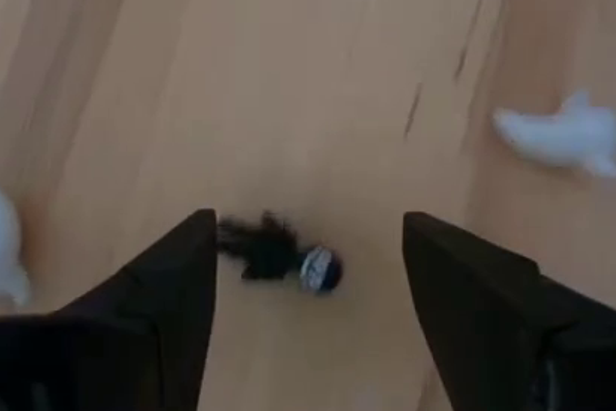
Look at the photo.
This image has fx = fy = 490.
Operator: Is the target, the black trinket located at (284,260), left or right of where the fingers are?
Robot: Left.
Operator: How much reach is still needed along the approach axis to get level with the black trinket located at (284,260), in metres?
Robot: 0.014 metres.
